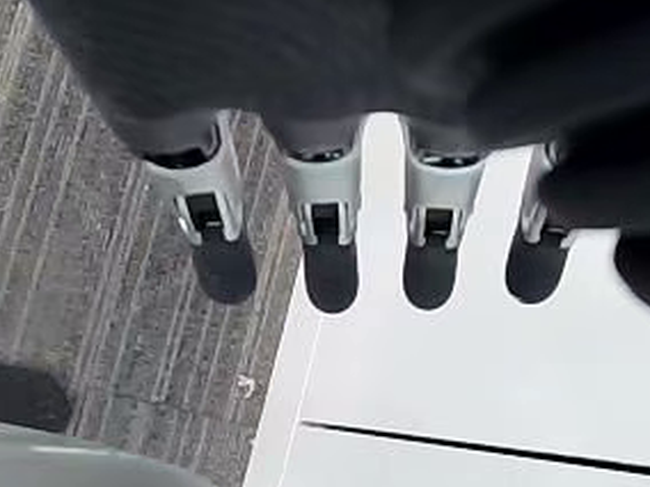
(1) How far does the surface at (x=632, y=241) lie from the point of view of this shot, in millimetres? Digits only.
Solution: 69
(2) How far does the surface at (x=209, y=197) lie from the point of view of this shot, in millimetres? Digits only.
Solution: 153
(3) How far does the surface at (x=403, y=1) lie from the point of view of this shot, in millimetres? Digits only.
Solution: 65
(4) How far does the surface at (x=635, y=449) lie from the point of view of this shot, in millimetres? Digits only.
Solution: 256
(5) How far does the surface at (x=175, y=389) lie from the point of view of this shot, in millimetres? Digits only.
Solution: 637
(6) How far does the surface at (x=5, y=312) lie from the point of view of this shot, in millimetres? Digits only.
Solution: 590
